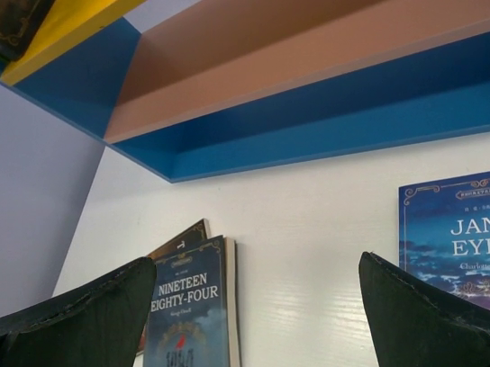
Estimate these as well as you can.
- Which way should the camera pan to push the brown book at (9, 22) out of the frame as quickly as possible: right or left?
= right
- If you edit the photo so the sunset book at (477, 231) and the brown book at (9, 22) trade places, would the brown book at (9, 22) then be on the left or right of the sunset book at (477, 231)?
= right
